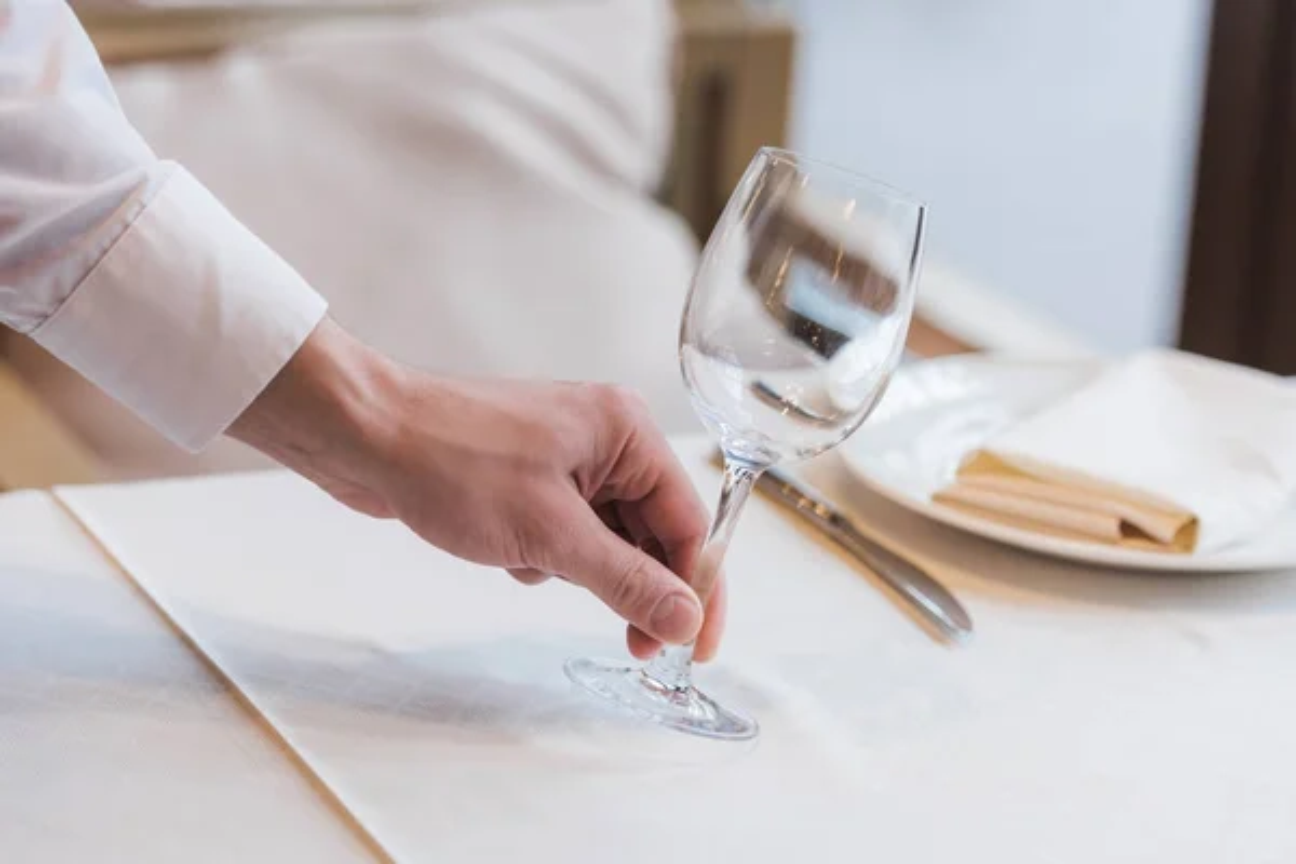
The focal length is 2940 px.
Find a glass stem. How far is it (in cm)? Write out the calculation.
Pixel: (707, 569)
Edges: (666, 685), (746, 463)
Apparent size = sqrt((746 - 666)**2 + (685 - 463)**2) = 236 px
True size ~ 8.2 cm
Distance from the camera = focal length * true size / apparent size = 2940 * 8.2 / 236 = 102.2 cm
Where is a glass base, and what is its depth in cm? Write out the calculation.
Pixel: (662, 700)
Edges: (567, 666), (754, 735)
Apparent size = sqrt((754 - 567)**2 + (735 - 666)**2) = 199 px
True size ~ 6.9 cm
Distance from the camera = focal length * true size / apparent size = 2940 * 6.9 / 199 = 101.9 cm
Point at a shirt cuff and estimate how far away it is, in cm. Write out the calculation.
Pixel: (184, 316)
Edges: (83, 374), (286, 262)
Apparent size = sqrt((286 - 83)**2 + (374 - 262)**2) = 232 px
True size ~ 8.0 cm
Distance from the camera = focal length * true size / apparent size = 2940 * 8.0 / 232 = 101.4 cm
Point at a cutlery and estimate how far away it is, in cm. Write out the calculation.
Pixel: (871, 554)
Edges: (765, 471), (970, 631)
Apparent size = sqrt((970 - 765)**2 + (631 - 471)**2) = 260 px
True size ~ 10.1 cm
Distance from the camera = focal length * true size / apparent size = 2940 * 10.1 / 260 = 114.2 cm
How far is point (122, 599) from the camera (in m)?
1.072
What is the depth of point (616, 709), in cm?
101.0
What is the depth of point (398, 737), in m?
0.971
